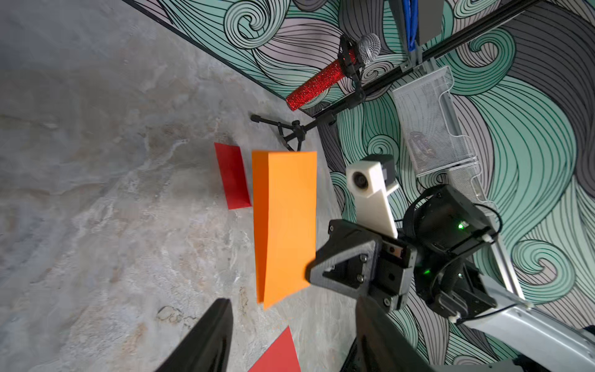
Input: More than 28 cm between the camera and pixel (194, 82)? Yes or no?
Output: Yes
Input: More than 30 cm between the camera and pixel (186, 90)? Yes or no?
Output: Yes
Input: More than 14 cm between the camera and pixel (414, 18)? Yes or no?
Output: Yes
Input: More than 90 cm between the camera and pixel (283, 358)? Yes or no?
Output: No
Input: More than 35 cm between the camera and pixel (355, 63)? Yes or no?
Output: Yes
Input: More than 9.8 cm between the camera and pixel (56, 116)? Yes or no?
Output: Yes
